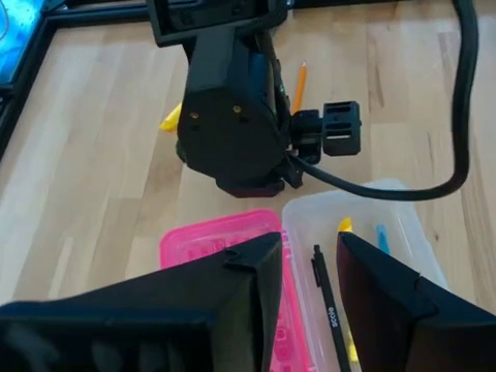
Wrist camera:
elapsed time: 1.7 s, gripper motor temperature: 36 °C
Q: how much do we shift the wrist sideways to center the fingers on the black pen at pixel (327, 301)
I need it in inches.
A: 1.8 inches right
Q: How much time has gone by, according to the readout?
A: 1.7 s
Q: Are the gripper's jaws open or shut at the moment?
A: The gripper is open.
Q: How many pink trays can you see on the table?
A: One
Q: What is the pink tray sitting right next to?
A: A clear white plastic container
